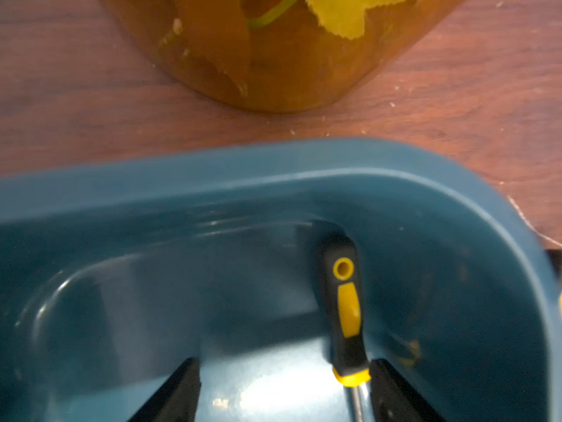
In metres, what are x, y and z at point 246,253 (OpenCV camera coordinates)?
(-0.014, 0.017, 0.098)

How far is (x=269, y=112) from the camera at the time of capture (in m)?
0.101

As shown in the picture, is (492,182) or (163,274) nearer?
(163,274)

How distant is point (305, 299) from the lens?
0.337 ft

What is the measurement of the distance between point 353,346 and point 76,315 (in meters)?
0.110

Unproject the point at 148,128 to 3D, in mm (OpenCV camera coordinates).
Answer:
(-51, -29, 94)

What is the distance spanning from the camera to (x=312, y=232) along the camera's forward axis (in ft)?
0.332

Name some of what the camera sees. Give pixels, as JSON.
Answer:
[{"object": "plant", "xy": [348, 16]}]

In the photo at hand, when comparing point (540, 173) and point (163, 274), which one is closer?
point (163, 274)

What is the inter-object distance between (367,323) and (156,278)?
0.301ft

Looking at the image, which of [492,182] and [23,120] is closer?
[23,120]

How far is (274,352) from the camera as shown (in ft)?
0.332

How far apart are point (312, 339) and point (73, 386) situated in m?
0.098

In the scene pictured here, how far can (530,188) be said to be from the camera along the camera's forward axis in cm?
12.7

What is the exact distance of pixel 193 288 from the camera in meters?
0.095

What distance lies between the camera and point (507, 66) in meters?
0.122

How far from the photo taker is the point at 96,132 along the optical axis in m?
0.091

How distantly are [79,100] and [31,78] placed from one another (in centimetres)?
1.6
